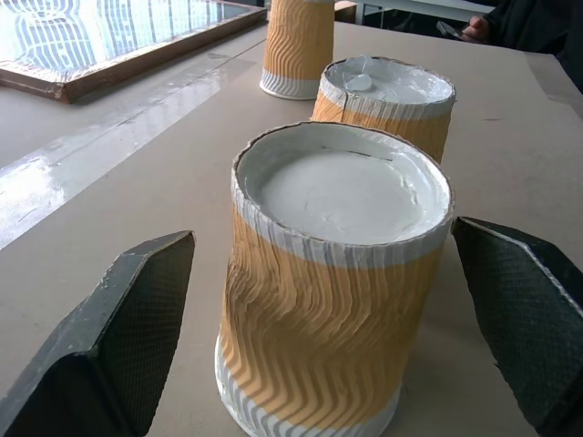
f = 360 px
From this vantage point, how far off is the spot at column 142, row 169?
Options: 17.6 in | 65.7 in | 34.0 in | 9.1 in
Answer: 9.1 in
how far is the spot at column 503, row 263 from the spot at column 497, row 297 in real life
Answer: 0.3 in
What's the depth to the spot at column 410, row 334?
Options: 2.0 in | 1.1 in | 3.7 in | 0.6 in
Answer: 3.7 in
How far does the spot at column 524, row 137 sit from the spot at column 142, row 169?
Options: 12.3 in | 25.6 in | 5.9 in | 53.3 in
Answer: 12.3 in
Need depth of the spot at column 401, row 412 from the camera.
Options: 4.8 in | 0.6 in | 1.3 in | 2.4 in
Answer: 4.8 in
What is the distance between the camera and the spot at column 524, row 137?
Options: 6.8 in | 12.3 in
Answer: 12.3 in
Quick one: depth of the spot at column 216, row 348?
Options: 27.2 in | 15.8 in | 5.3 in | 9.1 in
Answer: 5.3 in
